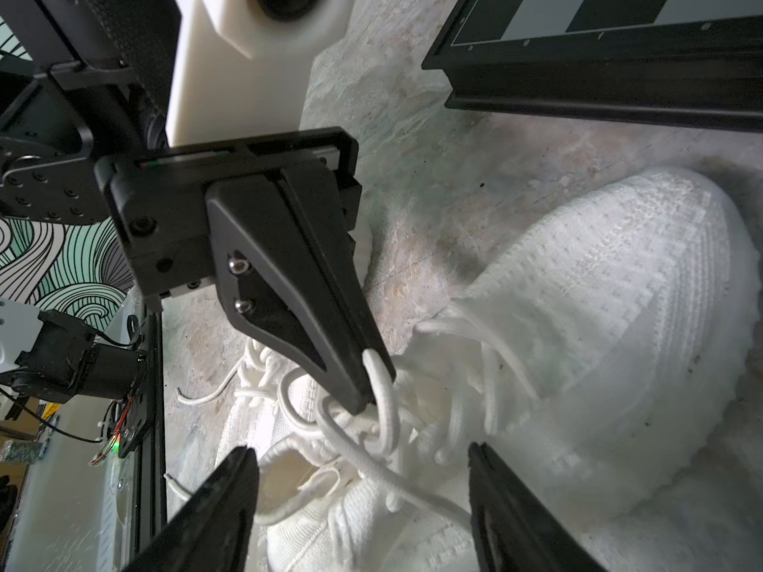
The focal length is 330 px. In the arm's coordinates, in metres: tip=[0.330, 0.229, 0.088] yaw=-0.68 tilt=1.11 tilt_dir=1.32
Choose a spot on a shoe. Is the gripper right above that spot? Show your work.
Shoe: at (580, 364)
Spot straight below the gripper: (403, 462)
Offset right in the image ≈ 0.054 m
Offset up in the image ≈ 0.028 m
Image right, in the arm's axes = (cos(yaw), sin(yaw)) = (cos(-0.68), sin(-0.68)) = (0.778, -0.629)
Image up, in the arm's axes = (-sin(yaw), cos(yaw)) = (0.629, 0.778)
Move = offset right × image right + offset up × image up = 0.054 × (0.778, -0.629) + 0.028 × (0.629, 0.778) = (0.060, -0.012) m
New position = tip + move = (0.330, 0.229) + (0.060, -0.012) = (0.390, 0.217) m
Distance to move = √(0.060² + (-0.012)²) = 0.061 m
Lined up (within 0.02 m)? 0.061 ≥ 0.02, so no
